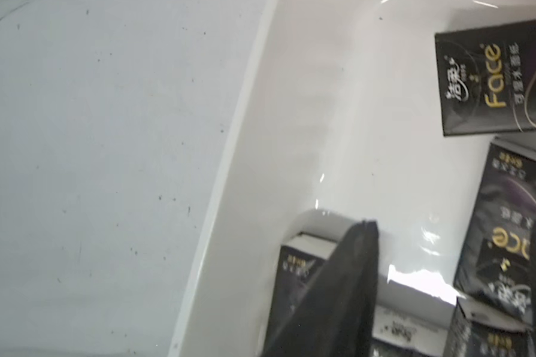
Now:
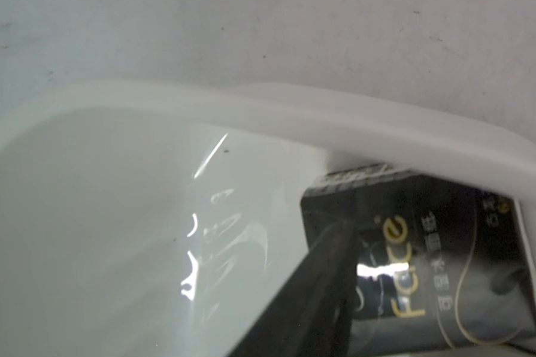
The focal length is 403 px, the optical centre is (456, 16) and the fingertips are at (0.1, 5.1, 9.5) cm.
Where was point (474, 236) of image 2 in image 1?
out of view
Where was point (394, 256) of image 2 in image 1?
[490, 68]
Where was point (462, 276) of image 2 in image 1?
[531, 82]
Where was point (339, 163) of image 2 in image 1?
[458, 22]
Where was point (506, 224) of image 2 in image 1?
out of view
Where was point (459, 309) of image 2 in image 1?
[527, 104]
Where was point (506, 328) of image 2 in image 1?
out of view
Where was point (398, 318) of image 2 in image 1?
[488, 107]
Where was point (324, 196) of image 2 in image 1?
[449, 33]
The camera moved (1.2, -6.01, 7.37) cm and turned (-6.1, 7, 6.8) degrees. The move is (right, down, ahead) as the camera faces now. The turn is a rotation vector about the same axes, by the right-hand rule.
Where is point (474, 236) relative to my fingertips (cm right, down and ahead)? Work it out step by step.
In image 1: out of view, so can't triangulate
Depth ≈ 10.7 cm
Right of the camera ≈ 0.5 cm
Down from the camera ≈ 5.5 cm
Offset = (right, down, depth) − fingertips = (0.5, 5.5, 10.7) − (0.1, 5.1, 9.5) = (0.4, 0.4, 1.2) cm
Between the fingers? maybe
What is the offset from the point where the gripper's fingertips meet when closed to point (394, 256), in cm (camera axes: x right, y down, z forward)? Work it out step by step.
In image 1: (490, 68)
Lens distortion: small
Corrected for the turn = (490, 68) rotated by (6.1, -7, -6.8) degrees = (444, 23)
Parallax in y = 23 − 256 = -233 px
Pixels from centre = 23 − 16 = 7 px
Depth = (focal length × move down − pixels from centre × move ahead) / parallax = (403 × (-6.01) − 7 × 7.37) / (-233) = (-2422.03 − 51.59) / (-233) = -2473.62 / (-233) = 10.6 cm
Right of the camera ≈ -1.6 cm
Down from the camera ≈ 5.9 cm
Offset = (right, down, depth) − fingertips = (-1.6, 5.9, 10.6) − (0.1, 5.1, 9.5) = (-1.7, 0.8, 1.1) cm
Between the fingers? maybe
